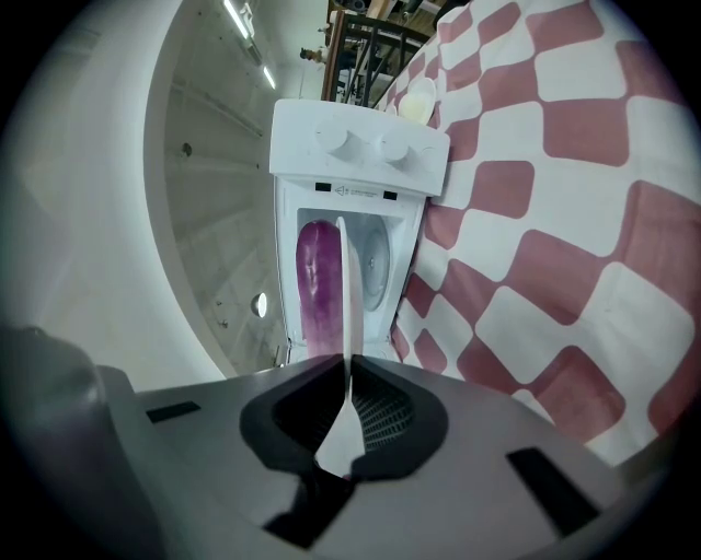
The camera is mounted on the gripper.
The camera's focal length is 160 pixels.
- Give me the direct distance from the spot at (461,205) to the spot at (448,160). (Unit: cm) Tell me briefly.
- About 8.4 centimetres.
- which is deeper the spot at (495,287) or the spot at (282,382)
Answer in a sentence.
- The spot at (495,287) is farther.
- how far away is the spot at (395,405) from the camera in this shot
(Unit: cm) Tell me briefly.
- Roughly 6.4 centimetres.
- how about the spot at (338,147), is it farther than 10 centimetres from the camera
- yep
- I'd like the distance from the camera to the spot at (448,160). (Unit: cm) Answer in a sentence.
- It's roughly 20.6 centimetres from the lens.
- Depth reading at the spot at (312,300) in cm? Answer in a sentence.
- That's 13.3 centimetres.
